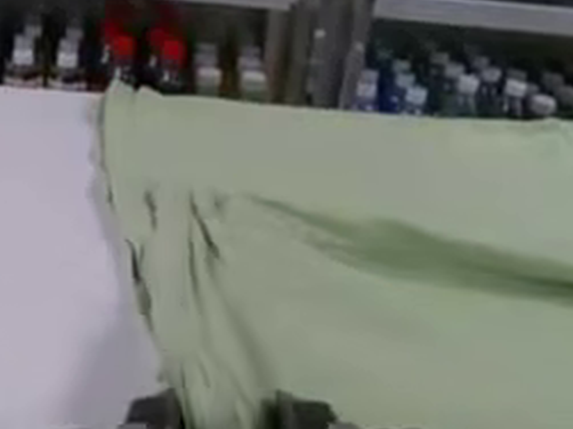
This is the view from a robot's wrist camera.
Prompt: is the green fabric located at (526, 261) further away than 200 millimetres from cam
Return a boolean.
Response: True

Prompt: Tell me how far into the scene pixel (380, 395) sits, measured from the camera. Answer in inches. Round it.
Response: Approx. 10 inches.

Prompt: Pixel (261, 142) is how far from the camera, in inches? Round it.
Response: Approx. 16 inches.

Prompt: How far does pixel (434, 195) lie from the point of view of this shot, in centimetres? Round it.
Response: Approx. 38 centimetres.

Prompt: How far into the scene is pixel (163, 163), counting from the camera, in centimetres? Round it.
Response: Approx. 36 centimetres.

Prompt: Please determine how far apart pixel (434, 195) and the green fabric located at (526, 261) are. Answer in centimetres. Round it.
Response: Approx. 7 centimetres.

